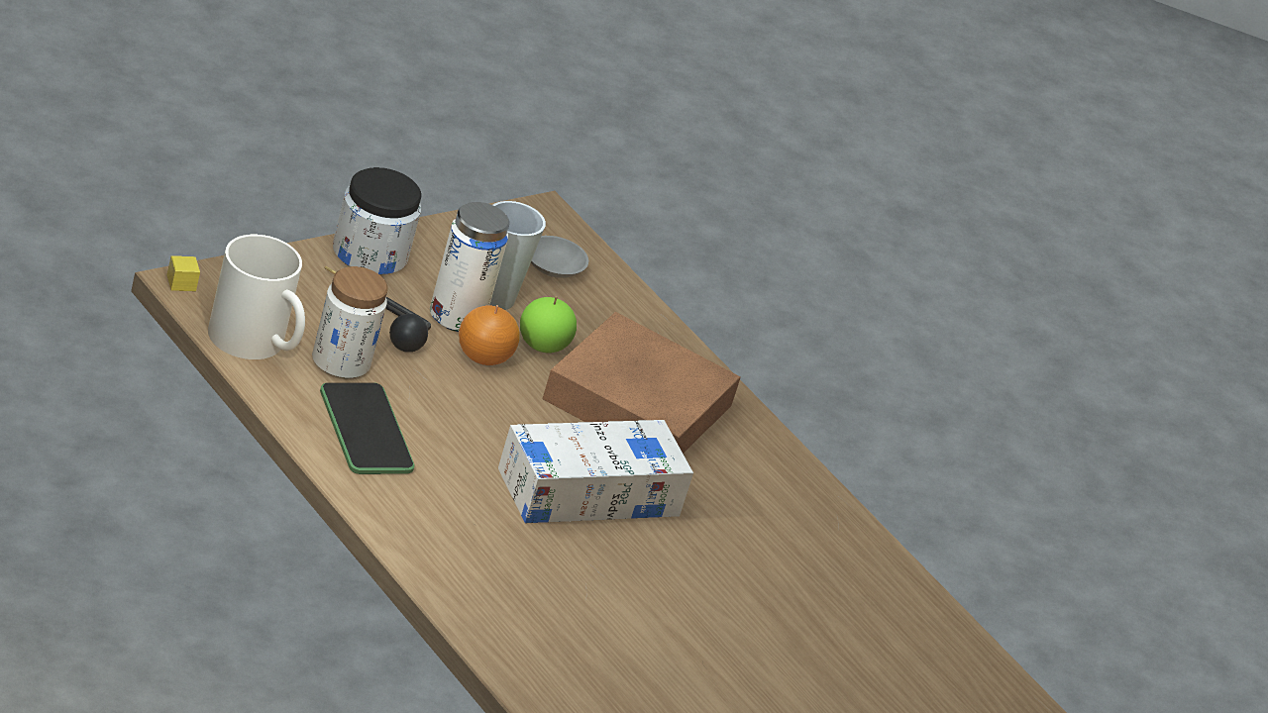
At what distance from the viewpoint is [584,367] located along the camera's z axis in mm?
4098

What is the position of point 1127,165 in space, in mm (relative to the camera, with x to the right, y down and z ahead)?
(828, -320, 6228)

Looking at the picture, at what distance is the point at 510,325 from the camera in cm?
410.4

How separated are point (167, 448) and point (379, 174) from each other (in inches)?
36.17

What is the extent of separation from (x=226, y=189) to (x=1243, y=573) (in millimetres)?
1597

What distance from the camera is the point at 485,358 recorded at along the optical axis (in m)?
4.102

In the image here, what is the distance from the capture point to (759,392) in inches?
214.12

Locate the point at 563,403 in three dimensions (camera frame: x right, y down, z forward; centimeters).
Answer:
(-7.8, 5.2, 409.3)

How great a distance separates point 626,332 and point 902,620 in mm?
482

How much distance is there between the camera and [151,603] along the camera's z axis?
4.736m

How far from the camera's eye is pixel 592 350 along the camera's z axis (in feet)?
13.547

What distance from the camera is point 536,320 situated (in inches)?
163.05

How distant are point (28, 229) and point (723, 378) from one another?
1.533m

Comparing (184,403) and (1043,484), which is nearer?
(184,403)

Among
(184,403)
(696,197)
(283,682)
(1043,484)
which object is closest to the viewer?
(283,682)

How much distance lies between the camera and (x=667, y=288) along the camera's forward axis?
5597 mm

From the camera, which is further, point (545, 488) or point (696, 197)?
point (696, 197)
